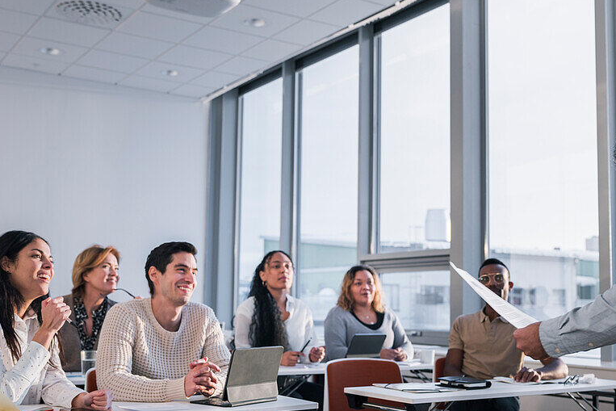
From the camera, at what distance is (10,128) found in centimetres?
771

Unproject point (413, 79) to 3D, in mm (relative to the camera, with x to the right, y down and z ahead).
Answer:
(884, -1053, 6328)

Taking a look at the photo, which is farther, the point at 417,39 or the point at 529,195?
the point at 417,39

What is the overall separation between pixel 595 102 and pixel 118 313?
10.8 feet

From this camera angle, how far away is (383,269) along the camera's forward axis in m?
6.36

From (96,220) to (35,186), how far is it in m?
0.70

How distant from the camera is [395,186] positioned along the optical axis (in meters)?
6.45

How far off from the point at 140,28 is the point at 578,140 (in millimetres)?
3604

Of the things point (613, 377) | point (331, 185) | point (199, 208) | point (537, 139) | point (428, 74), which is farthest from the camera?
point (199, 208)

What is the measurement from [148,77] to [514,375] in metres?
5.33

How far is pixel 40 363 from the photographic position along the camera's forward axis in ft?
7.91

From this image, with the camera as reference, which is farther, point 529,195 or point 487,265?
point 529,195

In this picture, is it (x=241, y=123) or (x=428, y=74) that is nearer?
(x=428, y=74)

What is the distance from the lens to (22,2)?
5818 mm

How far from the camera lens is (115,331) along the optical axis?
2920mm

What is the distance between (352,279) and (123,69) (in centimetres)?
374

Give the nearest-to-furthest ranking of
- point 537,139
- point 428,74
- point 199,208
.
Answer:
point 537,139
point 428,74
point 199,208

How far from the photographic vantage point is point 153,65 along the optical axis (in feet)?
24.3

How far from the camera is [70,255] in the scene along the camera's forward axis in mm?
7928

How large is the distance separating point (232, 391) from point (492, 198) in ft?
11.4

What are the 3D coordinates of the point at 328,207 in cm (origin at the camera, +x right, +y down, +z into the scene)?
(20, 2, 734)

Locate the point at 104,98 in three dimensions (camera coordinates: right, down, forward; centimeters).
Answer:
(-217, -114, 818)

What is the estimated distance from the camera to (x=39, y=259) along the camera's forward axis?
2633 mm
